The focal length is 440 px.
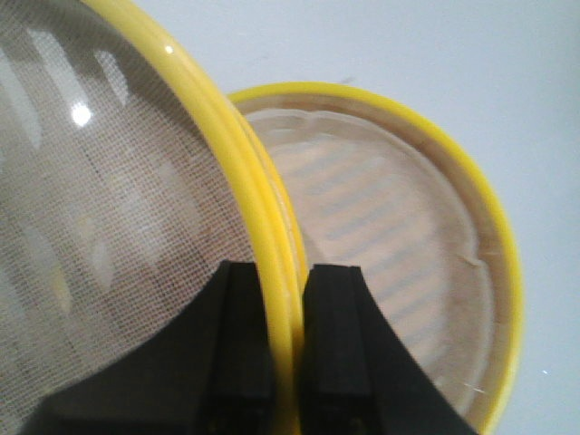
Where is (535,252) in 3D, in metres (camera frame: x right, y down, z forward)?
(0.158, 0.036, 0.290)

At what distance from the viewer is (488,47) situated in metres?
0.317

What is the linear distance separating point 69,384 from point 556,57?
355 millimetres

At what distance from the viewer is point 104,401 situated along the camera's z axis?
0.063 metres

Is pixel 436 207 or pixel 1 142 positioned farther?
pixel 436 207

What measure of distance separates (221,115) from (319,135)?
177mm

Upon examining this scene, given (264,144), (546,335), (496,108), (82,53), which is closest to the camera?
(82,53)

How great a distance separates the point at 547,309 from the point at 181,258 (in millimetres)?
248

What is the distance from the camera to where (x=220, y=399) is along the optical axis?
72 mm

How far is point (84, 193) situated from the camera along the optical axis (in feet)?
0.476

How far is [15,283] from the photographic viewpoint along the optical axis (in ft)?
0.475

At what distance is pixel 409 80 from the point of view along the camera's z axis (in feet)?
0.999

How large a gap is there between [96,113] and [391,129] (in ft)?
0.571

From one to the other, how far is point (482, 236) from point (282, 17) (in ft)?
0.632

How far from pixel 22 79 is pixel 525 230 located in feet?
0.944

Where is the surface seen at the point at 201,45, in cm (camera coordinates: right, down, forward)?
(-5.8, -9.9, 29.2)

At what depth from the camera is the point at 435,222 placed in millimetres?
276

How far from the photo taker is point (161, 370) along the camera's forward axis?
0.234ft

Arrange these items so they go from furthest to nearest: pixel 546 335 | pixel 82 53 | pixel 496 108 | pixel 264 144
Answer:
pixel 496 108 > pixel 546 335 > pixel 264 144 > pixel 82 53

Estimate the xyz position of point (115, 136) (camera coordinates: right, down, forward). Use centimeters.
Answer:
(-5.6, -2.0, 14.4)

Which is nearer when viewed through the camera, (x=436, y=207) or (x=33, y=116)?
(x=33, y=116)

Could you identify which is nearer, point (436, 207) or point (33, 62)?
point (33, 62)

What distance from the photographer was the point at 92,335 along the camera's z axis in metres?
0.143
